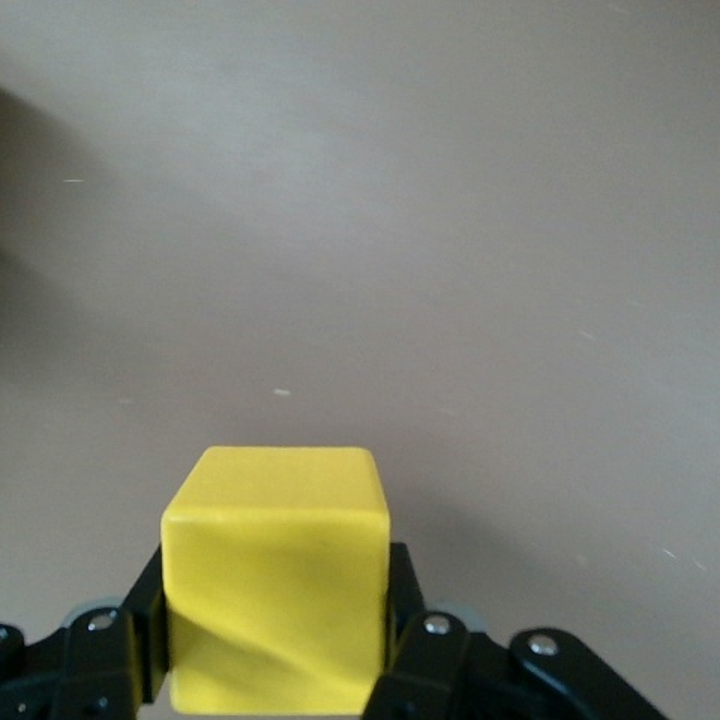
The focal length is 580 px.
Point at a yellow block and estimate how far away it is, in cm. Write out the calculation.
Pixel: (273, 531)
Edge pixels: (164, 581), (387, 581)
Size in the image = 387 − 164 = 223 px
Actual size ≈ 4.9 cm
Distance = focal length × actual size ÷ size in the image = 580 × 4.9 ÷ 223 = 12.7 cm
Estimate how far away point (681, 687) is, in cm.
37.4
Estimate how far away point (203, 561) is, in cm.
12.5
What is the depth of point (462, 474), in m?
0.369
